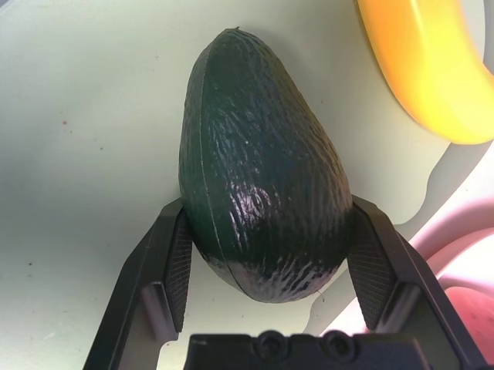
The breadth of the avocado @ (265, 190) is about 0.053 metres.
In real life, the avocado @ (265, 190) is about 0.087 metres long.
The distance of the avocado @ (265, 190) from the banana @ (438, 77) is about 0.106 metres.
